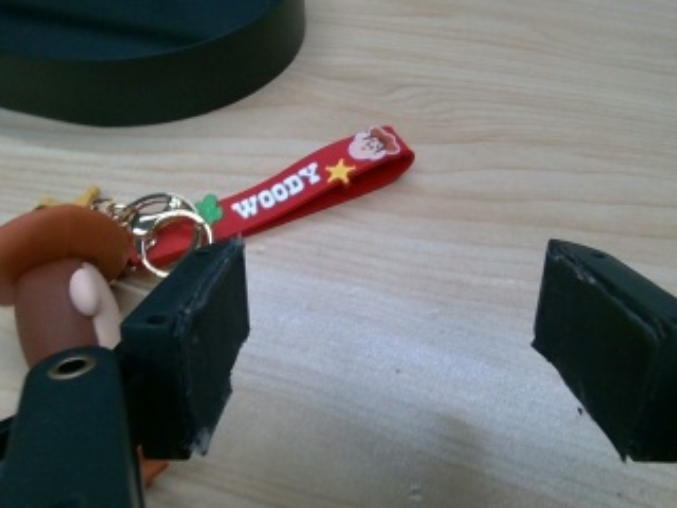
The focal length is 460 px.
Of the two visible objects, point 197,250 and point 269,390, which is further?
point 269,390

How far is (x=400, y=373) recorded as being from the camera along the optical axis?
0.13 m

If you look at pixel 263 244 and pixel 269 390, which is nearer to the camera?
pixel 269 390

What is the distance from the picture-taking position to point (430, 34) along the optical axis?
233 millimetres

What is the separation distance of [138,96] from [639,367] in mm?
184

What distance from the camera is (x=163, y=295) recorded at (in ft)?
0.25

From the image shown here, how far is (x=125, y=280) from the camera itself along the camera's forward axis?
148 millimetres

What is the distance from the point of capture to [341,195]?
16.6cm

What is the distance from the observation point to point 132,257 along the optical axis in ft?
0.47

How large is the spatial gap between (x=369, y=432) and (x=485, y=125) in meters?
0.14

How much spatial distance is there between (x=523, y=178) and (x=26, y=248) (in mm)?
162

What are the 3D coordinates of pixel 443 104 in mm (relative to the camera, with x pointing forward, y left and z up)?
(201, -46, 66)

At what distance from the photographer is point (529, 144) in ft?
0.61

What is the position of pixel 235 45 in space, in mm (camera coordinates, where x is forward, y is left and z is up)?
(181, 40, 82)

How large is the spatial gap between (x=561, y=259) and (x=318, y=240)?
8.7 cm

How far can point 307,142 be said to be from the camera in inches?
7.30

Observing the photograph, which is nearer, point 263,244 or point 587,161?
point 263,244
